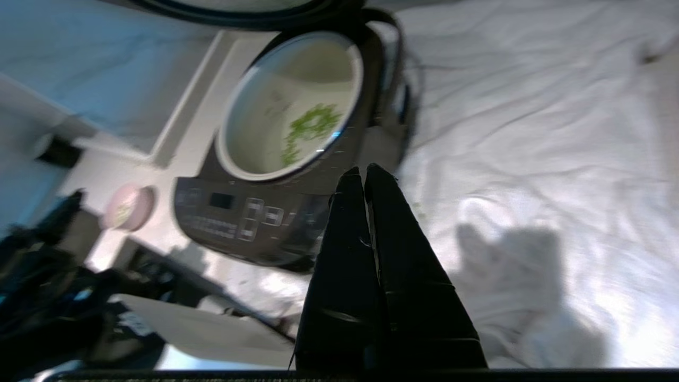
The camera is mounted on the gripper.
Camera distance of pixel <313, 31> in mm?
Close to 495 millimeters.
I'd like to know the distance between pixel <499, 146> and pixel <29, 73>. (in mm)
About 830 millimeters apart.
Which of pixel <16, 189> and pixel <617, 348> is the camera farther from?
Pixel <16, 189> is the farther one.
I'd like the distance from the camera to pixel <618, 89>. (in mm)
The camera is 418 millimeters from pixel <618, 89>.
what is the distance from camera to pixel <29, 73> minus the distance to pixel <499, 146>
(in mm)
It's 177 millimeters farther away.
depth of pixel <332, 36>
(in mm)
Pixel <332, 36> sits about 464 millimeters away.
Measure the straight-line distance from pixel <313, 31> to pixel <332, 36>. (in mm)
Best guess: 48 millimeters.
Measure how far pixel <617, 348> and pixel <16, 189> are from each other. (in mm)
Estimated: 1539 millimeters.
